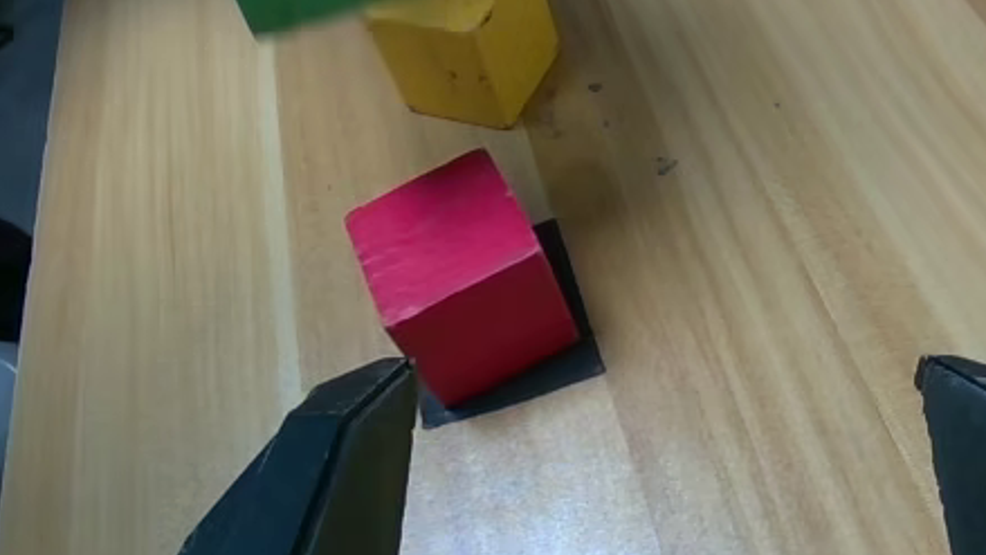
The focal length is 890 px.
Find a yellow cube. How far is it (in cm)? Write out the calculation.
Pixel: (470, 41)
Endpoints: (393, 78), (546, 2)
Apparent size = √((546 - 393)² + (78 - 2)²) = 171 px
Actual size ≈ 5.4 cm
Distance = focal length · actual size / apparent size = 890 · 5.4 / 171 = 28.1 cm
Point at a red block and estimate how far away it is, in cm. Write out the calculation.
Pixel: (466, 293)
Endpoints: (412, 183), (509, 378)
Apparent size = √((509 - 412)² + (378 - 183)²) = 218 px
Actual size ≈ 5.5 cm
Distance = focal length · actual size / apparent size = 890 · 5.5 / 218 = 22.5 cm
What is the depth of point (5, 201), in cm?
166.6
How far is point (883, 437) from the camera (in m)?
0.20
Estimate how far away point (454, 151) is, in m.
0.28
